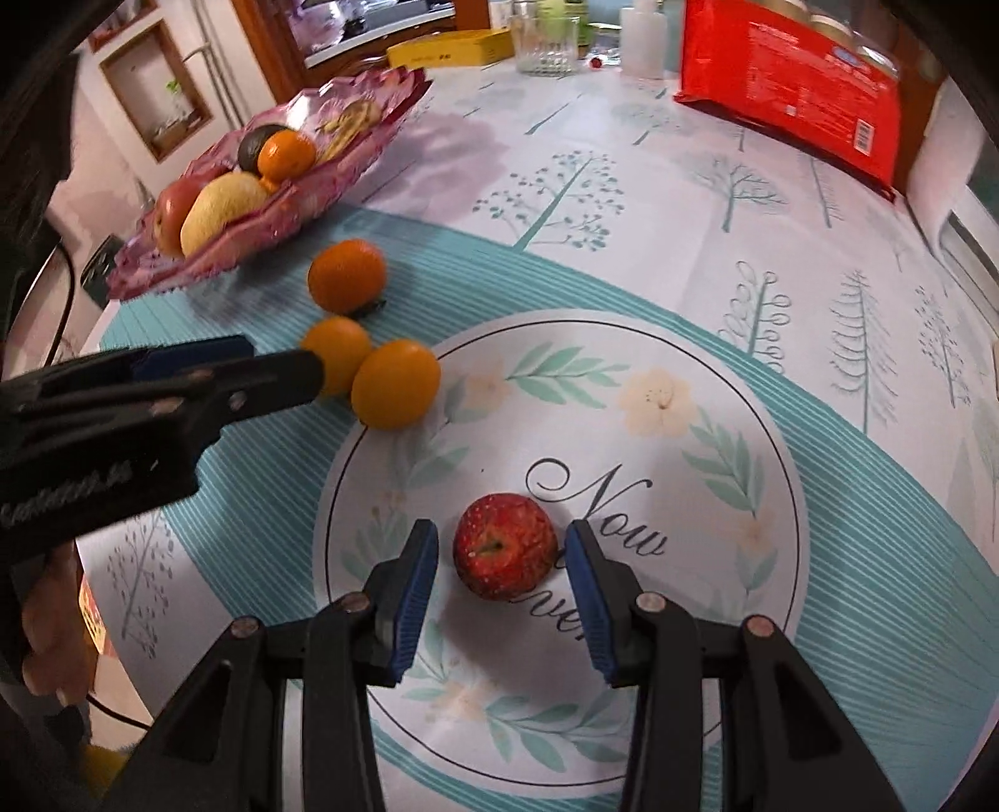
If air were blown at the dark avocado from the photo's middle outward, which way would the dark avocado be pushed, right or left? -> left
To reach the yellow pear-like fruit near (230, 195) from the image centre, should the gripper move towards or away from the image's right edge? -> away from
Once the photo is flipped left to right, which side of the frame holds the dark avocado, left or right? -> right
